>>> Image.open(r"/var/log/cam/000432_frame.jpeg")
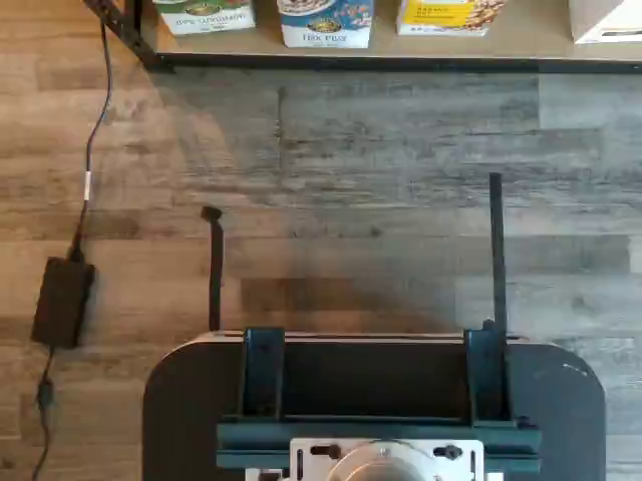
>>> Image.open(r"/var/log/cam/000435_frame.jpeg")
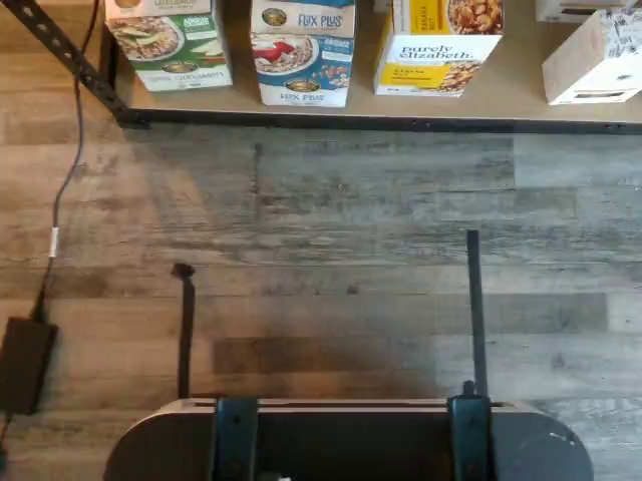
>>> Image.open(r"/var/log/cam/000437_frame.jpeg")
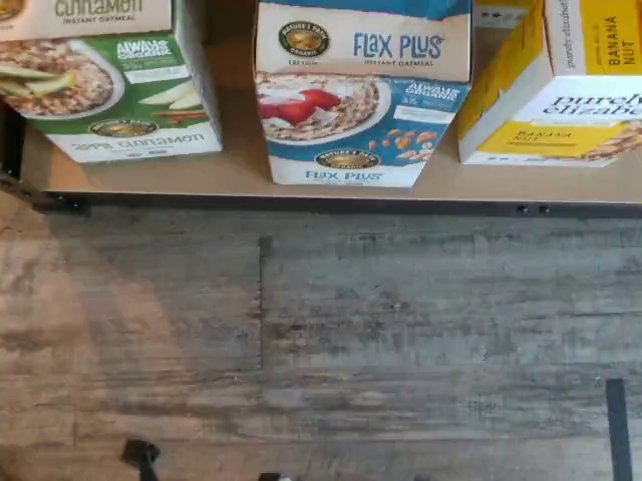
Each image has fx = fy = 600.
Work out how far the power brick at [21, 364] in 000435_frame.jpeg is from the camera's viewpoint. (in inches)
Around 36.4 inches
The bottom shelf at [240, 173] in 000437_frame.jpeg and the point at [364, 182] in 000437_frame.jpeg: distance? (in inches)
Around 4.4 inches
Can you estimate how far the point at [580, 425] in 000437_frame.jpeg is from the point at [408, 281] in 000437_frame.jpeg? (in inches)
Around 8.6 inches
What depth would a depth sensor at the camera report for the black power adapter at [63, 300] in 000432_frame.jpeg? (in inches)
Around 38.6 inches
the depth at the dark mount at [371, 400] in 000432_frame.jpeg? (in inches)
Around 25.2 inches
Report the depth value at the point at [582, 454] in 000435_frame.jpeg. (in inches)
Around 23.7 inches
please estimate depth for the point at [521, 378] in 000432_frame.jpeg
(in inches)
Around 24.9 inches
